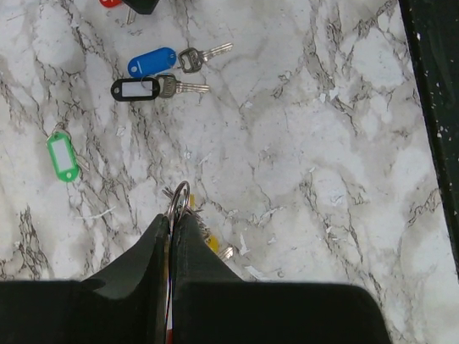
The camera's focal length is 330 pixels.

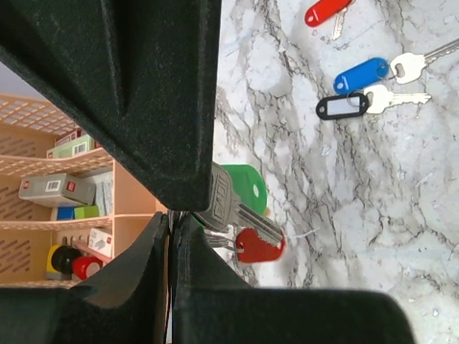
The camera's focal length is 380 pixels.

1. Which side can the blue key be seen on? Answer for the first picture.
left
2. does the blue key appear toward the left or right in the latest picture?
right
